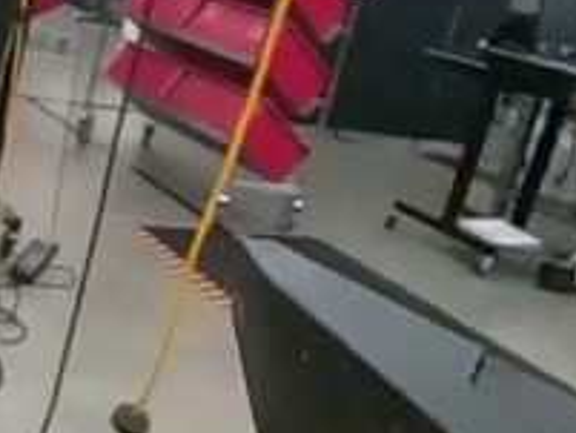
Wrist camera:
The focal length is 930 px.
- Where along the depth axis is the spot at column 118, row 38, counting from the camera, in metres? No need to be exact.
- The spot at column 118, row 38 sits about 4.8 metres away.
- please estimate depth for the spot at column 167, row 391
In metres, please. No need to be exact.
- Maybe 2.6 metres.
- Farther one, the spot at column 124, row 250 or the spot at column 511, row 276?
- That's the spot at column 511, row 276.
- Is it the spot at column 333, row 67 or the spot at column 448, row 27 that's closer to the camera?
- The spot at column 333, row 67 is closest.
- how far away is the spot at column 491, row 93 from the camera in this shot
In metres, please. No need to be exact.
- The spot at column 491, row 93 sits about 4.9 metres away.
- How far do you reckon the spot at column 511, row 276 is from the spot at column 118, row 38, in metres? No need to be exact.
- Roughly 2.2 metres.
